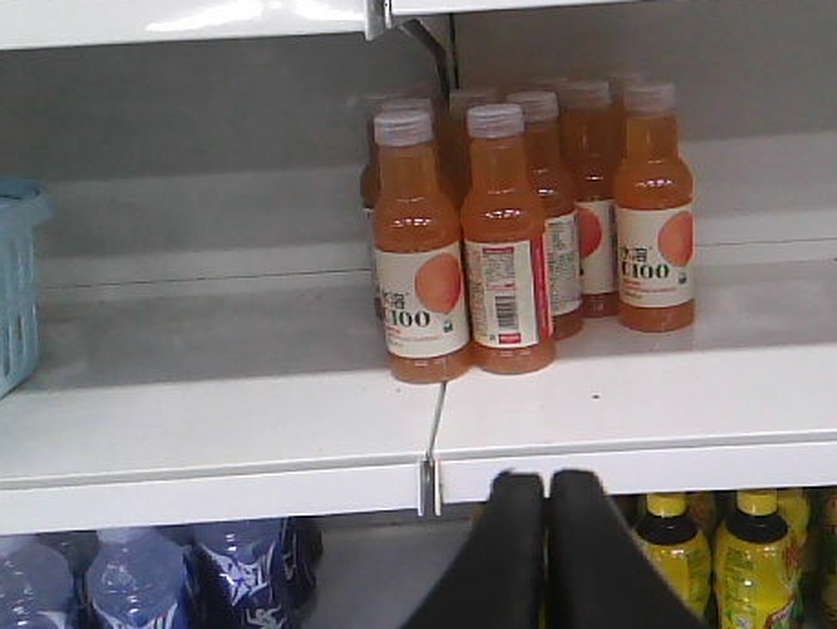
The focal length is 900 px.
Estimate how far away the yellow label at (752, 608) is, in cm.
67.8
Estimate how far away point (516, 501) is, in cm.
10.5
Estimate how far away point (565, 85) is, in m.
0.75
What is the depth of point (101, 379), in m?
0.72
